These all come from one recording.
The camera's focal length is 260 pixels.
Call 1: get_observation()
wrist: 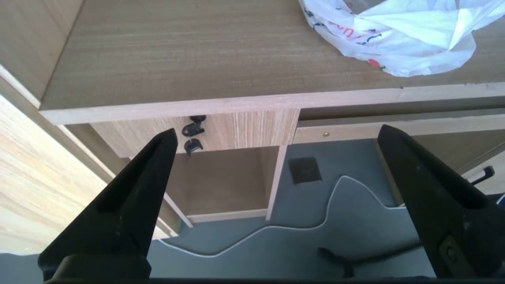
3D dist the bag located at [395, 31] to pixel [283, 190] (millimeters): 748
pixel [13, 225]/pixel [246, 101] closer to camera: pixel [246, 101]
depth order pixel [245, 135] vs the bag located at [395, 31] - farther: pixel [245, 135]
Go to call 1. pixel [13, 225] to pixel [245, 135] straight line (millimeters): 554
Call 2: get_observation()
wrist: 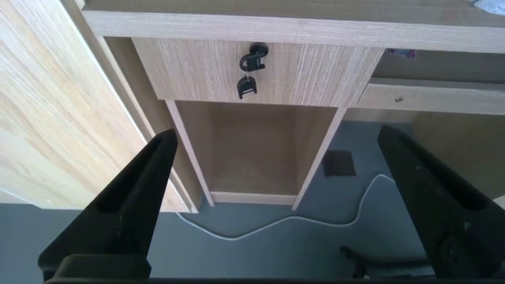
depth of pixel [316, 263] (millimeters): 779
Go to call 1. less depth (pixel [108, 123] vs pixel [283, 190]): pixel [108, 123]
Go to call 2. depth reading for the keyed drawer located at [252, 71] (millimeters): 312
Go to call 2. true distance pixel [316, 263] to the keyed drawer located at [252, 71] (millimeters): 674
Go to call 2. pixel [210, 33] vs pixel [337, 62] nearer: pixel [210, 33]
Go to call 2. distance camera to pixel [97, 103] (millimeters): 346
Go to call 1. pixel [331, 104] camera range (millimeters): 327
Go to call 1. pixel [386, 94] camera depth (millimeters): 320
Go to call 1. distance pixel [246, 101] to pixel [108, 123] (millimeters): 185
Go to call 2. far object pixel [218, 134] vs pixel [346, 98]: pixel [218, 134]
